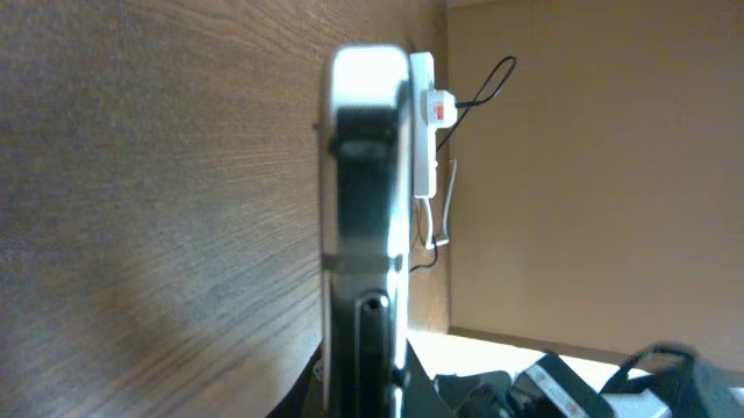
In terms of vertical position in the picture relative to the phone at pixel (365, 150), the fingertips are further down.
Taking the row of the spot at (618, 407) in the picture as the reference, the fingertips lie above it.
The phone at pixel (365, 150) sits 5.9 cm from the gripper's fingertips.
